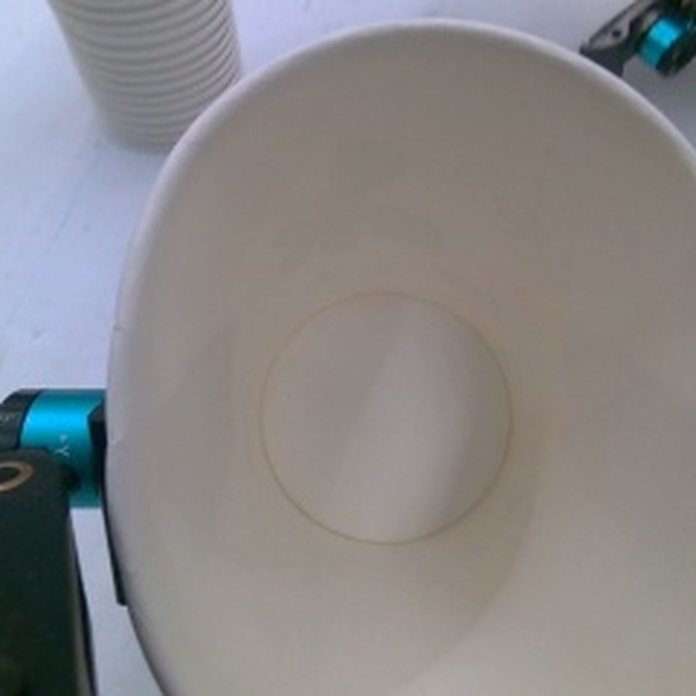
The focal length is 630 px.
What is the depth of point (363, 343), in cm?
12.2
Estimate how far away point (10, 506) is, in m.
0.06
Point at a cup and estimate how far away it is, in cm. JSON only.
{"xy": [155, 47], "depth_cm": 24.7}
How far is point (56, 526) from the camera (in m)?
0.06
